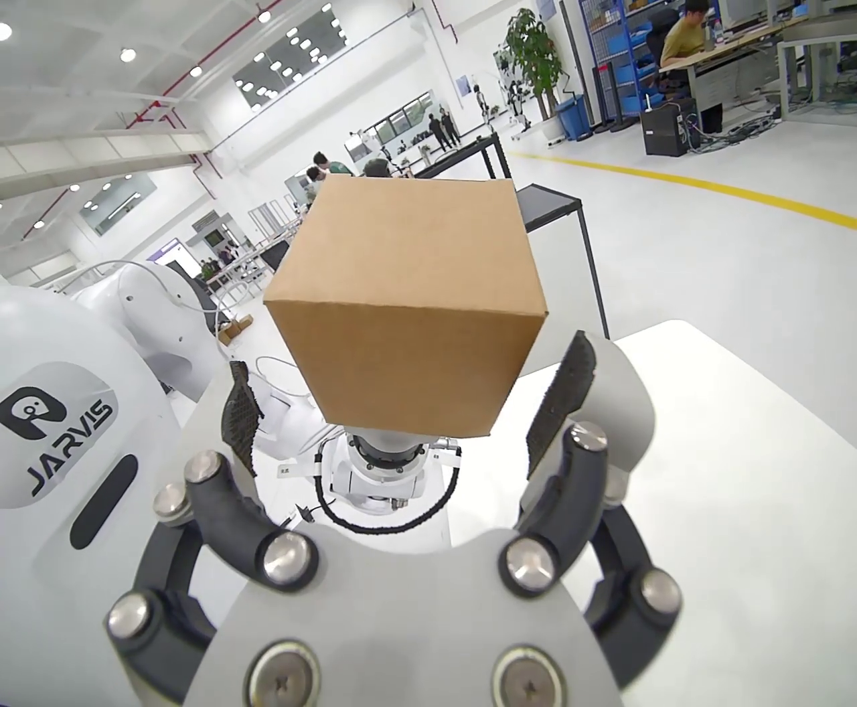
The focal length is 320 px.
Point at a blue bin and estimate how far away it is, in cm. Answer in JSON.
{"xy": [572, 116], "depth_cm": 451.2}
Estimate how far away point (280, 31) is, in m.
4.883
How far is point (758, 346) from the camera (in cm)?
124.0
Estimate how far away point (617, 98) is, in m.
4.043
